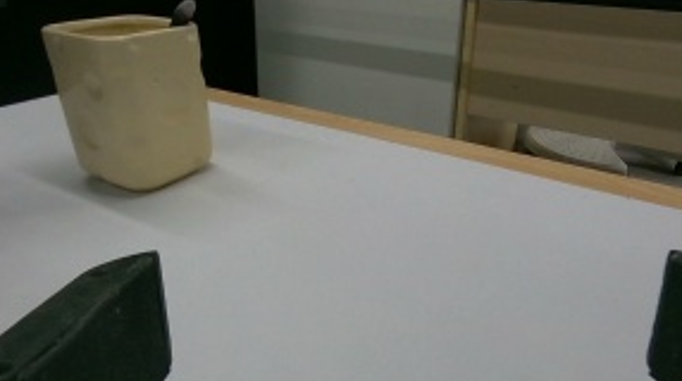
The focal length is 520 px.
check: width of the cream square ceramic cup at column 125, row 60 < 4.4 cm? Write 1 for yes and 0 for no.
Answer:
0
